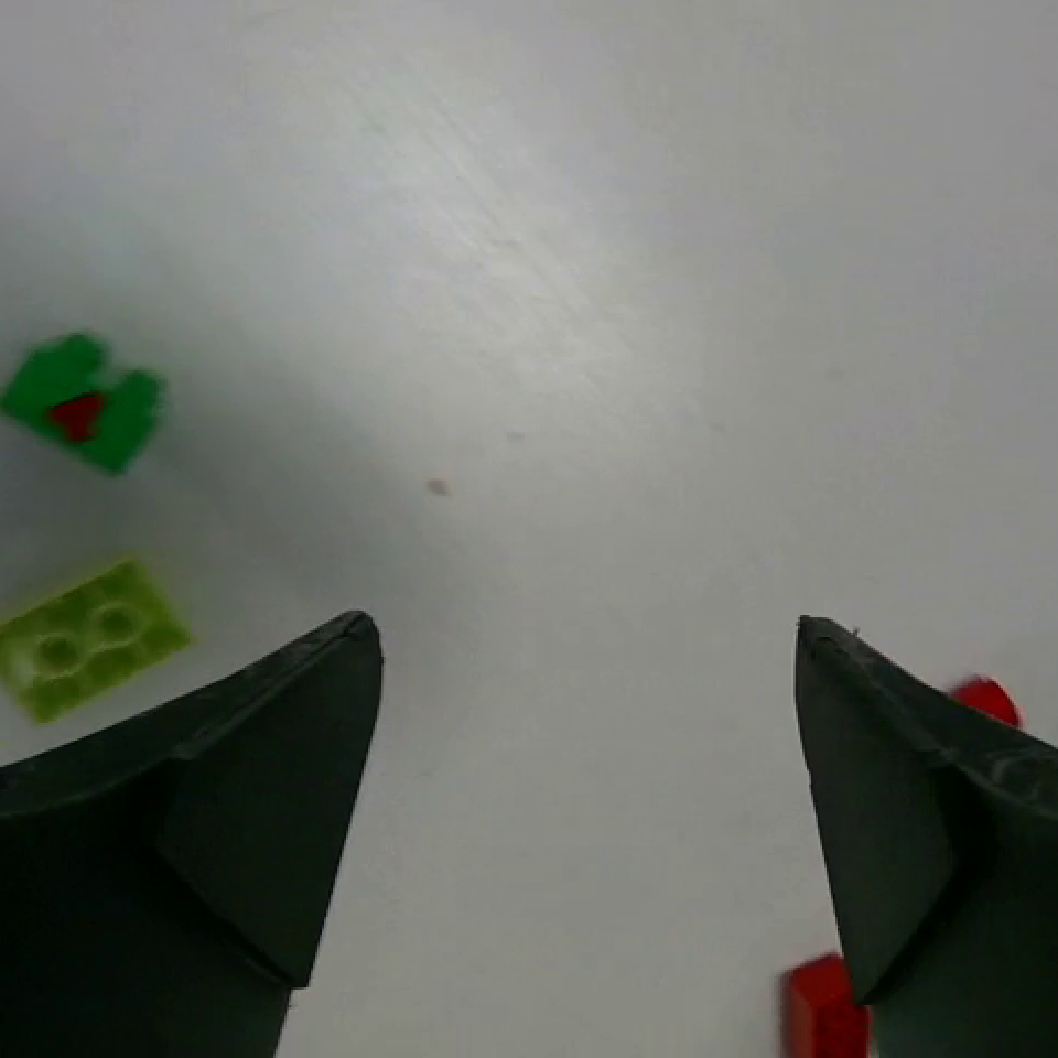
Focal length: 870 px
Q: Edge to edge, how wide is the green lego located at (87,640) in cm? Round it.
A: 3 cm
